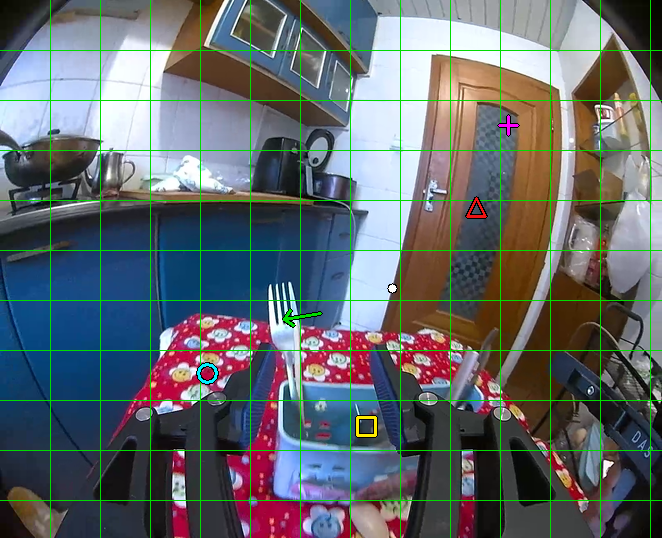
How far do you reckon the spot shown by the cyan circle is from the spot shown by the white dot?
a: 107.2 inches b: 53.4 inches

b: 53.4 inches

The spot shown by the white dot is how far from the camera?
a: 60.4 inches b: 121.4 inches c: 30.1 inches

a: 60.4 inches

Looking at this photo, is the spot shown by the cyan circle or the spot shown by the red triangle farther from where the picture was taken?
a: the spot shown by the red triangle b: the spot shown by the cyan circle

a: the spot shown by the red triangle

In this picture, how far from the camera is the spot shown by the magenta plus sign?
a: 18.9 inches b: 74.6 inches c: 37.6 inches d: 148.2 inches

c: 37.6 inches

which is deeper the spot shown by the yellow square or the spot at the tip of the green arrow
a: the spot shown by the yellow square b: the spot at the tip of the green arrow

b: the spot at the tip of the green arrow

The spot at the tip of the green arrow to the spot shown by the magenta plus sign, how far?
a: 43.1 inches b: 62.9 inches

b: 62.9 inches

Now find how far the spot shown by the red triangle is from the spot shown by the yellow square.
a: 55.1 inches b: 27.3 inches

a: 55.1 inches

